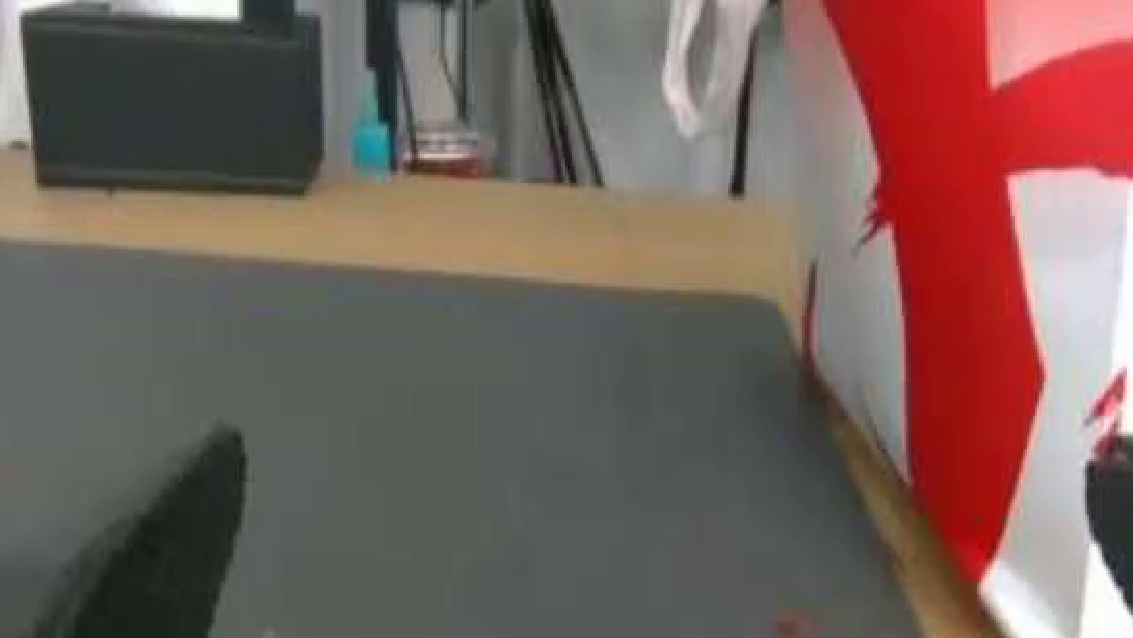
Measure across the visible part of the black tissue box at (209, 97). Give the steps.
True span ≈ 21.1 cm
Edges: (27, 91), (320, 101)
Span in the image = sqrt((320 - 27)^2 + (101 - 91)^2) = 293 px
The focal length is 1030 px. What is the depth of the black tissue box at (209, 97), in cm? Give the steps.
Distance = focal length * true span / span in the image = 1030 * 21.1 / 293 = 74.2 cm
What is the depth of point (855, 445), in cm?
47.8
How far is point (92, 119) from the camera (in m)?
0.76
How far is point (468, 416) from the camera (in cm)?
47.9
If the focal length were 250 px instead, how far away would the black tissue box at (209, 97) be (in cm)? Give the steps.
Distance = focal length * true span / span in the image = 250 * 21.1 / 293 = 18.0 cm
